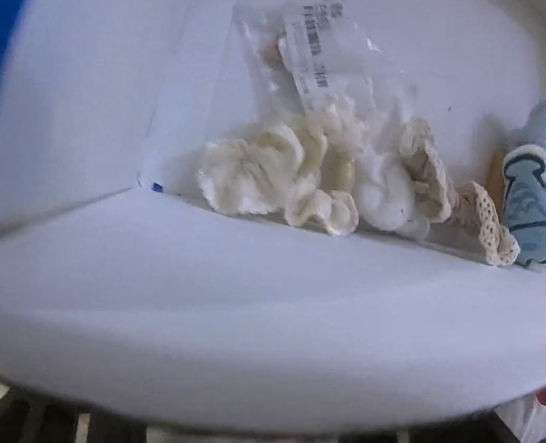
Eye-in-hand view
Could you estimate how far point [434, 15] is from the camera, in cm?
14.3

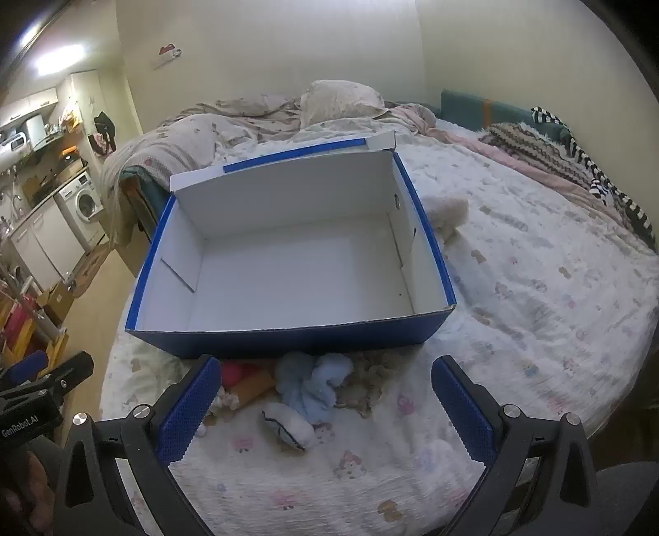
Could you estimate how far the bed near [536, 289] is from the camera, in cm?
29.1

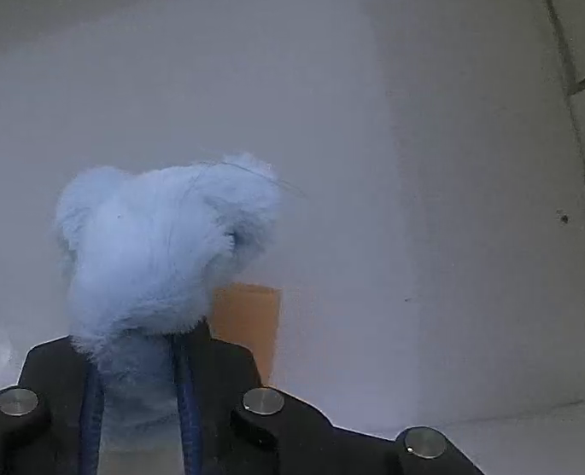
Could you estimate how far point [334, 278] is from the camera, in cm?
18.2

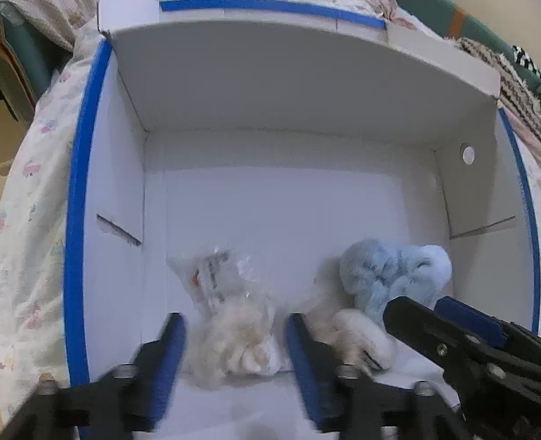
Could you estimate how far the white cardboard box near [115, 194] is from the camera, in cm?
14.8

